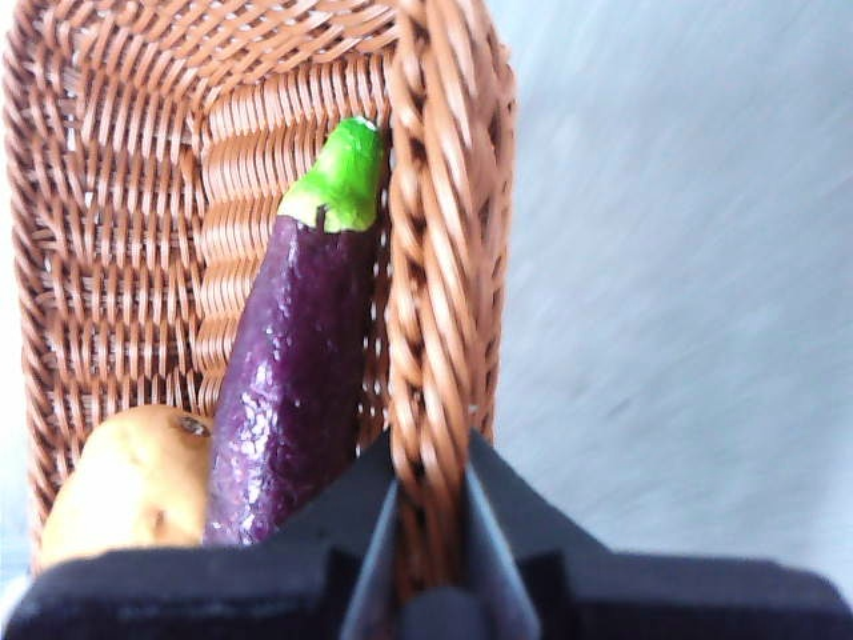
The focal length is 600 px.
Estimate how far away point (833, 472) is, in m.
0.288
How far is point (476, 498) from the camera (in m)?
0.095
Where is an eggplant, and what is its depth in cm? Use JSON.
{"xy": [291, 386], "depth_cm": 15.9}
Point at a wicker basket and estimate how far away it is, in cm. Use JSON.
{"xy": [164, 119], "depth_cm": 23.1}
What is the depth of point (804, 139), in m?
0.328
